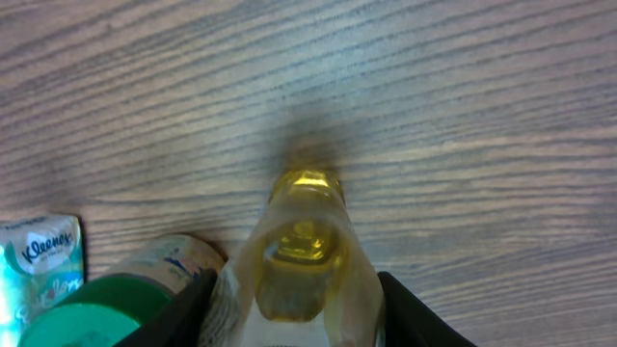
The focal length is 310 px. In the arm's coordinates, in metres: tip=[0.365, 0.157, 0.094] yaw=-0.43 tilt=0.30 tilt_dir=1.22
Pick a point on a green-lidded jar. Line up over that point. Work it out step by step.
Green-lidded jar: pixel (120, 300)
Going straight down, the gripper lands at: (310, 207)
Error right in the image ≈ -0.074 m
Error up in the image ≈ -0.021 m
Image right, in the arm's axes = (cos(yaw), sin(yaw)) = (cos(-0.43), sin(-0.43)) = (0.909, -0.417)
Image up, in the arm's axes = (-sin(yaw), cos(yaw)) = (0.417, 0.909)
Move = error right × image right + error up × image up = -0.074 × (0.909, -0.417) + (-0.021) × (0.417, 0.909) = (-0.076, 0.012) m
Goal = tip + move = (0.365, 0.157) + (-0.076, 0.012) = (0.289, 0.169) m
Distance to move = √((-0.076)² + 0.012²) = 0.077 m
Lined up already (within 0.02 m)? 0.077 ≥ 0.02, so no
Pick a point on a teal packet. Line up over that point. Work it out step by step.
Teal packet: pixel (41, 252)
Going straight down, the gripper lands at: (310, 207)
Error right in the image ≈ -0.148 m
Error up in the image ≈ -0.021 m
Image right, in the arm's axes = (cos(yaw), sin(yaw)) = (cos(-0.43), sin(-0.43)) = (0.909, -0.417)
Image up, in the arm's axes = (-sin(yaw), cos(yaw)) = (0.417, 0.909)
Move = error right × image right + error up × image up = -0.148 × (0.909, -0.417) + (-0.021) × (0.417, 0.909) = (-0.143, 0.043) m
Goal = tip + move = (0.365, 0.157) + (-0.143, 0.043) = (0.222, 0.200) m
Distance to move = √((-0.143)² + 0.043²) = 0.149 m
Lined up already (within 0.02 m)? 0.149 ≥ 0.02, so no
